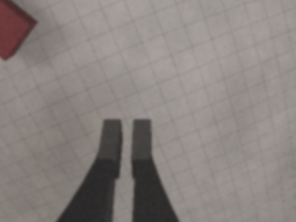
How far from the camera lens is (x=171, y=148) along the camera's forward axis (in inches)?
11.20

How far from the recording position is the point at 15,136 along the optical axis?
25.9 centimetres

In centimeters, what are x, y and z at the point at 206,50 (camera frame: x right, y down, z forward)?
(5.4, -5.4, 25.0)

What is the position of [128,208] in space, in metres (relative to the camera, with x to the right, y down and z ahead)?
(-0.021, 0.110, 0.308)

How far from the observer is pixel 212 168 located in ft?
0.99

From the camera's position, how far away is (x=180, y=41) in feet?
0.80

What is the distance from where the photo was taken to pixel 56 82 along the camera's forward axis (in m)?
0.24

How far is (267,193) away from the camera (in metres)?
0.33

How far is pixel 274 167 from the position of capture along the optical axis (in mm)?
314

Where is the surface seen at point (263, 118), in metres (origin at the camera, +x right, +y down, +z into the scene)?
(0.123, 0.009, 0.285)

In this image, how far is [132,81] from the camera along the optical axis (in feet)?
0.83

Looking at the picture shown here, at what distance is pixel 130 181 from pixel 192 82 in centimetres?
12.3

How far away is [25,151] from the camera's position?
0.27 meters
